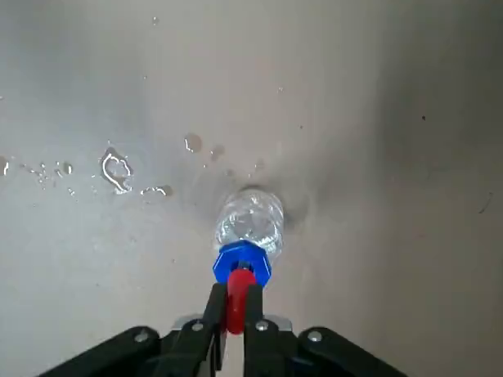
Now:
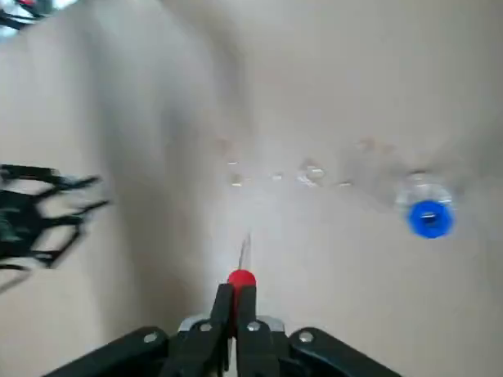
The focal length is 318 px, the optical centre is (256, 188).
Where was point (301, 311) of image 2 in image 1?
hidden
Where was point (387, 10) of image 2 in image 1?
out of view
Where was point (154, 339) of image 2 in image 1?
on the gripper
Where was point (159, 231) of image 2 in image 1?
out of view
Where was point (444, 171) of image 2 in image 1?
[282, 191]
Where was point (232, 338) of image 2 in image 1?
on the gripper
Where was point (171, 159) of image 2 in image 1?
out of view
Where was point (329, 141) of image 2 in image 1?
[141, 129]
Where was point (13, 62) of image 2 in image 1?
out of view
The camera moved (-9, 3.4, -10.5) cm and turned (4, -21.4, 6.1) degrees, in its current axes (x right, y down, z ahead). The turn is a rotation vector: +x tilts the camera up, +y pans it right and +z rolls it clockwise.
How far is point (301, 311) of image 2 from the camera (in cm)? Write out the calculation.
Same point in image 1: hidden, so can't triangulate
Depth ≈ 47.3 cm
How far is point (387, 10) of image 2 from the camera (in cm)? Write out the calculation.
Same point in image 1: out of view, so can't triangulate
Depth ≈ 35.3 cm
